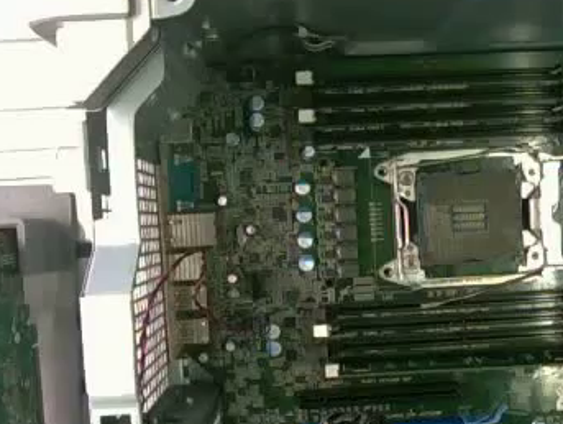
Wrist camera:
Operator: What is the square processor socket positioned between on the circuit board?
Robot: It sits between two groups of long, dark memory slots.
Operator: Along the viewing direction, how far away is the surface at (284, 64)? (Unit: centimetres) A rough figure will do. Return JSON.
Robot: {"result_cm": 36}
Operator: Which has more distance from the camera: the surface at (58, 405) or the surface at (242, 41)? Return JSON.
Robot: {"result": "surface at (58, 405)"}
Operator: Hey, which is nearer the camera, the surface at (96, 290) or the point at (0, 388)? Return JSON.
Robot: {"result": "surface at (96, 290)"}
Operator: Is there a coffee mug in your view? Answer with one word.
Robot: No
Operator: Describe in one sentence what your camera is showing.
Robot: It shows the inside of an open computer case, with a green circuit board holding a processor socket, long dark slots and many small components.
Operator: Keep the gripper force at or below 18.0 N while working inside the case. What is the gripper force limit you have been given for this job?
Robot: The gripper force limit is 18.0 N.
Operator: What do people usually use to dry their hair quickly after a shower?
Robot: A hair dryer
